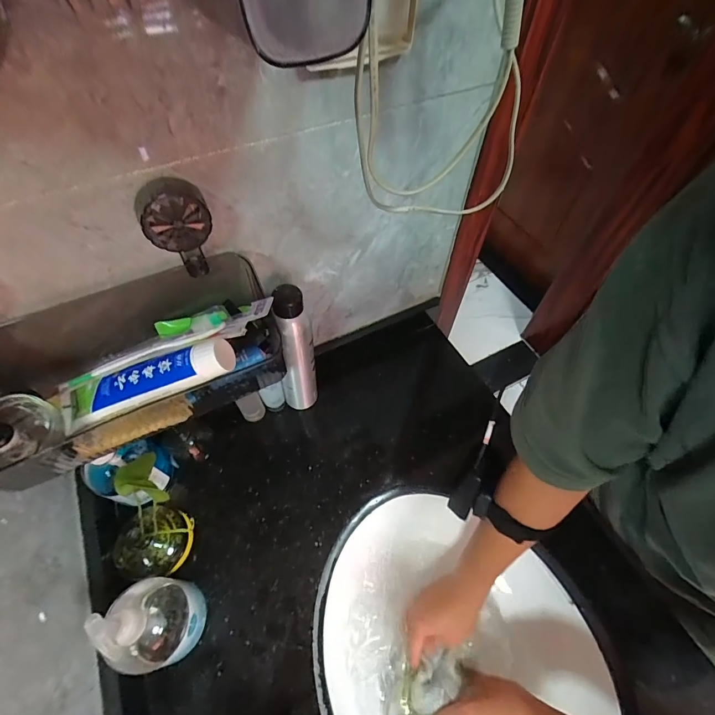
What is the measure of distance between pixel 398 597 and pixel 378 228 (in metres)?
0.530

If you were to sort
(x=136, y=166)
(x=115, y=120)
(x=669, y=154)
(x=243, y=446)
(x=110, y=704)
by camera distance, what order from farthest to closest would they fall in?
1. (x=669, y=154)
2. (x=243, y=446)
3. (x=110, y=704)
4. (x=136, y=166)
5. (x=115, y=120)

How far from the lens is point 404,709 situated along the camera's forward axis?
483mm

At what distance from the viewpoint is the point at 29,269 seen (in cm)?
31.3

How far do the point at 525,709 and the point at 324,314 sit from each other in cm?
52.4

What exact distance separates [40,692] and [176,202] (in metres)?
0.423

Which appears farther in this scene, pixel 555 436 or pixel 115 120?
pixel 555 436

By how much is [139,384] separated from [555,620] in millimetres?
609

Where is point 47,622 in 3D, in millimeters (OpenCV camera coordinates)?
(-289, 247, 348)

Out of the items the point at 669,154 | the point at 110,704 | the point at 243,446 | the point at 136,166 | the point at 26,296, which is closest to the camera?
the point at 136,166

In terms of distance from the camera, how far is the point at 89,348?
40.3 centimetres

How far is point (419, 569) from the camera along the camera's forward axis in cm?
57.3

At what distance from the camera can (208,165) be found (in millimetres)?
319

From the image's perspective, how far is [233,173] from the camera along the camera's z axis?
0.337 meters

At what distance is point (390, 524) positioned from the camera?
0.589 metres

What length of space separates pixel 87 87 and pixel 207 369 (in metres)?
0.212

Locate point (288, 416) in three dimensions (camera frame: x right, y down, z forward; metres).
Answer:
(-0.116, 0.098, 0.621)

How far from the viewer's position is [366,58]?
22.0cm

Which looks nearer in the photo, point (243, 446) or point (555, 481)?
point (555, 481)

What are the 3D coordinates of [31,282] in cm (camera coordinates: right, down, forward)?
(-28.1, -6.5, 32.1)

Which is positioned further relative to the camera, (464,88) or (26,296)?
(464,88)

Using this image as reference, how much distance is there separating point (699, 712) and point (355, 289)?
64.2 cm

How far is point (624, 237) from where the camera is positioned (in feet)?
3.798
